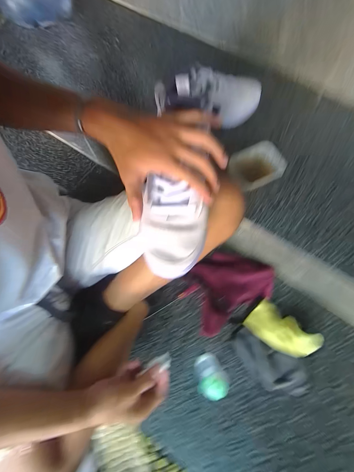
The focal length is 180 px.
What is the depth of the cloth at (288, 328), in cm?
46.3
